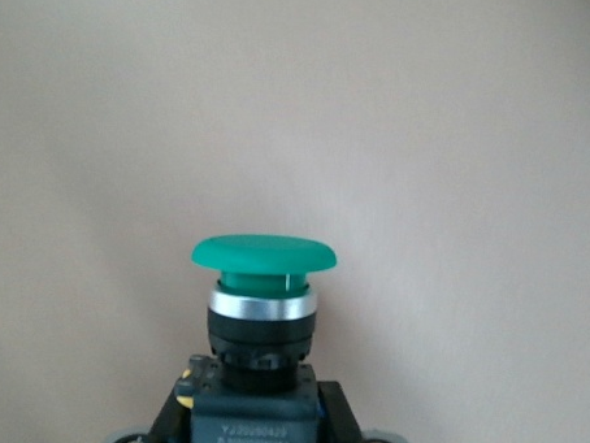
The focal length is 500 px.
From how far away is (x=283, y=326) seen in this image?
0.131 m

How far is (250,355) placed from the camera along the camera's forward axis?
0.130m

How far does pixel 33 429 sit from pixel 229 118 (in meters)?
0.207

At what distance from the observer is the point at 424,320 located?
27.4 centimetres

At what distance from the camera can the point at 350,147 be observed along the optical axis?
28.2 cm

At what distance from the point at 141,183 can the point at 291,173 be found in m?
0.086

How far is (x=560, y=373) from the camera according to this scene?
268 mm

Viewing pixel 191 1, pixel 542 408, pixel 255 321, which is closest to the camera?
pixel 255 321

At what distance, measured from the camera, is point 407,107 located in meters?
0.283

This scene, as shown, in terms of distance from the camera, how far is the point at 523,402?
26.8cm

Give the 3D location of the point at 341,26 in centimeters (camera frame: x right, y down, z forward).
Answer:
(2.6, -11.1, 28.8)

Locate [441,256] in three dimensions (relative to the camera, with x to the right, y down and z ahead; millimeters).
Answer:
(80, 19, 276)

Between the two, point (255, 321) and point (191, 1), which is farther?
point (191, 1)

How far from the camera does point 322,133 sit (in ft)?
0.931

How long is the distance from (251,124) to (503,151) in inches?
5.57

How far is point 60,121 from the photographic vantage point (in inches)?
11.49

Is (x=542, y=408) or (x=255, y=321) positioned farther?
(x=542, y=408)

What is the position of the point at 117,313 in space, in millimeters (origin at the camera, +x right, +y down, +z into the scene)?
(-100, 52, 282)

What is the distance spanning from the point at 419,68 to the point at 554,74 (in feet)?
0.247

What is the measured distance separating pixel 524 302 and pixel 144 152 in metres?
0.227

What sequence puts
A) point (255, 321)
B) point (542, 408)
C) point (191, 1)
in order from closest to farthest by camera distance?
point (255, 321) < point (542, 408) < point (191, 1)

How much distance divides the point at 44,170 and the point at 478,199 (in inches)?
9.72
